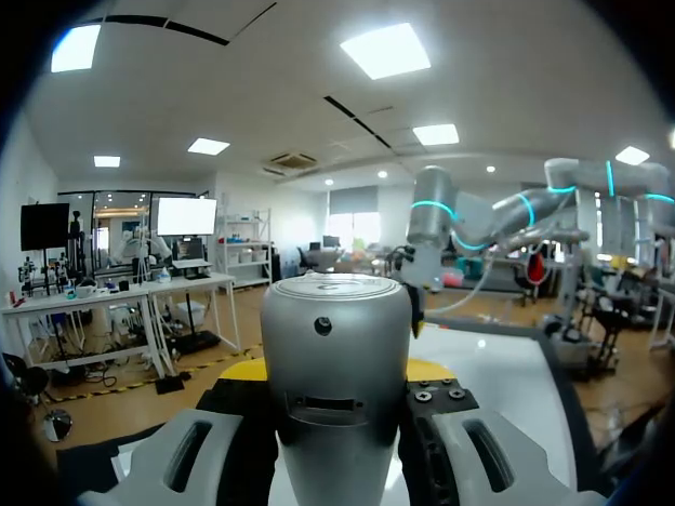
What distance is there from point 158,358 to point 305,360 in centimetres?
197.0

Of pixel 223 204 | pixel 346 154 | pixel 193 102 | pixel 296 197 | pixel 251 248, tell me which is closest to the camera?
pixel 193 102

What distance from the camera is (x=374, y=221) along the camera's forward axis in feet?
17.660

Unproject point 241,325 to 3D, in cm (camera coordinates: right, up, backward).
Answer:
(-120.1, -90.4, -258.9)

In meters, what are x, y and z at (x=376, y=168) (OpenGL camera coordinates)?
(0.786, 1.713, -4.350)

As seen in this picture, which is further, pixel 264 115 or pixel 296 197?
pixel 296 197

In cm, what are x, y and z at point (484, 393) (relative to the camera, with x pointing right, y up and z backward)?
(29.6, -28.1, -32.8)

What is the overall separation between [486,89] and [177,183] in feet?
20.102

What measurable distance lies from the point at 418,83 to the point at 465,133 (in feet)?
4.512

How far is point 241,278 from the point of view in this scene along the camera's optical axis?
4719 millimetres

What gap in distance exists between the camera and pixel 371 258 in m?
2.588

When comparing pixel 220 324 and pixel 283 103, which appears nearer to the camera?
pixel 283 103

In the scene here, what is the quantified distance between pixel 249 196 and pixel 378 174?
9.608ft

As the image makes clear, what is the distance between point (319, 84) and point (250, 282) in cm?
398.8

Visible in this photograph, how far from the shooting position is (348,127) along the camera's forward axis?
2.850 m

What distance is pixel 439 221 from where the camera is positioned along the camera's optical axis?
17.26 inches

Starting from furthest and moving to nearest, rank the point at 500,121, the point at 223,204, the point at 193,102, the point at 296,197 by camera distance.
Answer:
the point at 296,197 > the point at 223,204 > the point at 500,121 > the point at 193,102

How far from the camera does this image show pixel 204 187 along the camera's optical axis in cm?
451.6

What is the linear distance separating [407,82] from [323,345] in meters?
2.508

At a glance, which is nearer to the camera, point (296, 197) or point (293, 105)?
point (293, 105)

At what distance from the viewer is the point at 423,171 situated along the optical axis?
502 mm

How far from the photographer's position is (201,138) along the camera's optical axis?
2.648m

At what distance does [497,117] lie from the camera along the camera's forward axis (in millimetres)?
1957
